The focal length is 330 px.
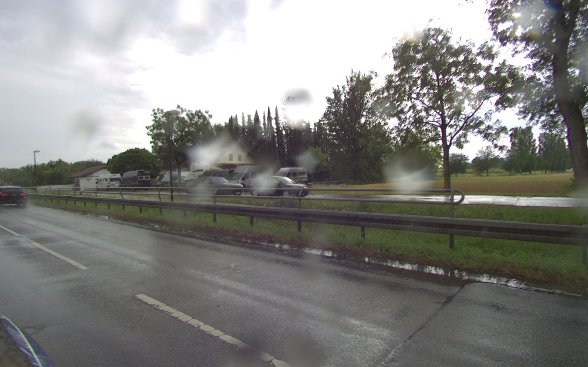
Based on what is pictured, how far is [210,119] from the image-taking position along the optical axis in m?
43.7

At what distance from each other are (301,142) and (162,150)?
32.0 m

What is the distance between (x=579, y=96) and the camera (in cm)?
1713

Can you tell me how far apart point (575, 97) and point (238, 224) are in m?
18.5

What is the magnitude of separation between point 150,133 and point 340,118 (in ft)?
69.6

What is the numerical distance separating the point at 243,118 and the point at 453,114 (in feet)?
190

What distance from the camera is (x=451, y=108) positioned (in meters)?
21.2

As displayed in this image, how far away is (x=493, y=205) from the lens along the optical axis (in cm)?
1350

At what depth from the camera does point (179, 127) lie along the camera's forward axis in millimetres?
37529

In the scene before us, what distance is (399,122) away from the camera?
73.3 feet

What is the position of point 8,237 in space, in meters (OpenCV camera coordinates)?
(-8.30, 1.53, 9.45)

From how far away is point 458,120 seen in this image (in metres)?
23.5

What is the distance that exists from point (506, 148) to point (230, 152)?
45.0 metres

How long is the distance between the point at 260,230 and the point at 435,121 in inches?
722

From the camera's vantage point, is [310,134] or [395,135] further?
[310,134]

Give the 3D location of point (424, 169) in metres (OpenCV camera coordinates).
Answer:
(22.99, -2.46, 58.72)

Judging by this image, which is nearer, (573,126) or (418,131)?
(573,126)

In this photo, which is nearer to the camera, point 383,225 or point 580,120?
point 383,225

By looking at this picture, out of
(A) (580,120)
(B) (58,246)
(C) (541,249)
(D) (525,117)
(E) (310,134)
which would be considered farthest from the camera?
(E) (310,134)

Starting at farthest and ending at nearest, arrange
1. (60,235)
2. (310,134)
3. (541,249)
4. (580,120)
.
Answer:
(310,134) → (580,120) → (60,235) → (541,249)

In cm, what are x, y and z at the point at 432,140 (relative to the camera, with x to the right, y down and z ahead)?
(944, -283, 2264)

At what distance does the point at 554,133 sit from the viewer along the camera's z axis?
20457 millimetres

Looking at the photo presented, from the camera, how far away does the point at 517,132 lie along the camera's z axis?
781 inches
